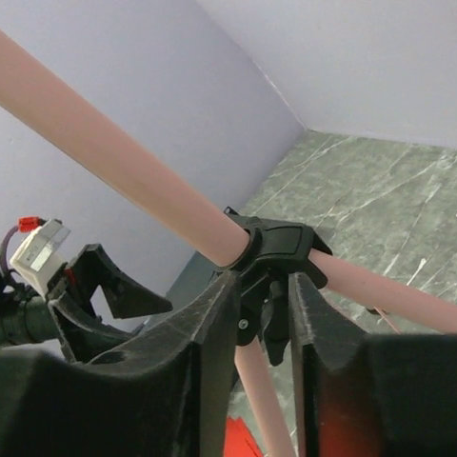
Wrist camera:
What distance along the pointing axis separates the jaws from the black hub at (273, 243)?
About 2.0 cm.
